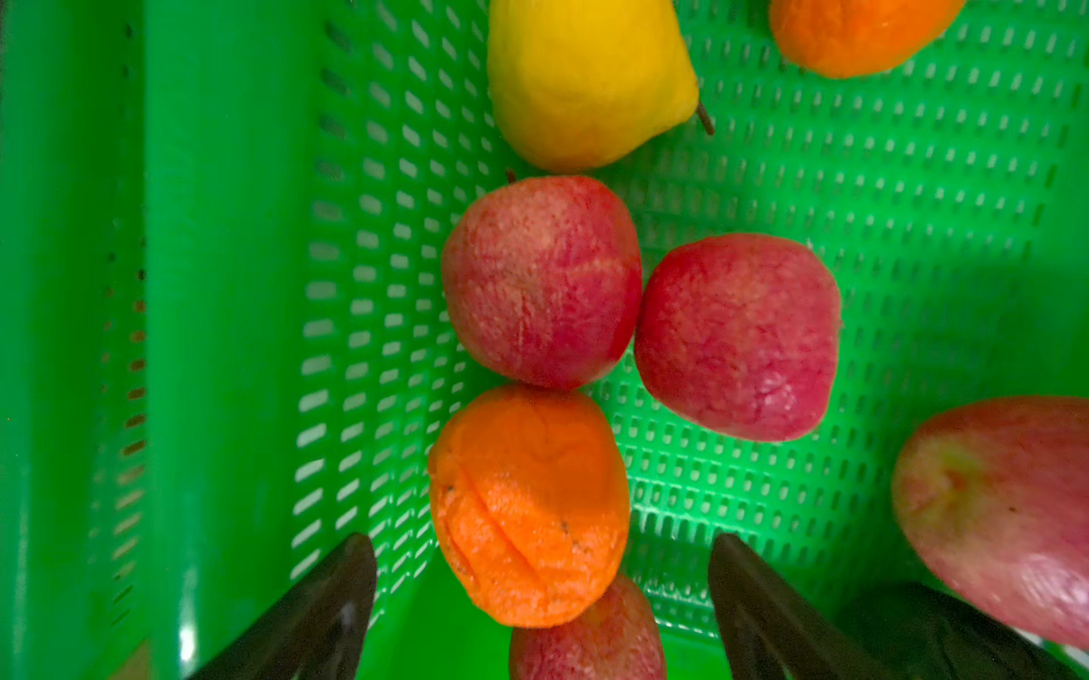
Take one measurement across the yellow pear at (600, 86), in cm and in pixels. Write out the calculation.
Real size ≈ 5.8 cm
Endpoints: (490, 86), (697, 86)
Size in the image = 697 − 490 = 207 px
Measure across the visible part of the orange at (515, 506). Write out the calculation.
Real size ≈ 5.8 cm
Endpoints: (431, 512), (629, 500)
Size in the image = √((629 − 431)² + (512 − 500)²) = 198 px
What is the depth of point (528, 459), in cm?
10.2
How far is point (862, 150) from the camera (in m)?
0.129
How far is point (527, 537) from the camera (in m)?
0.103
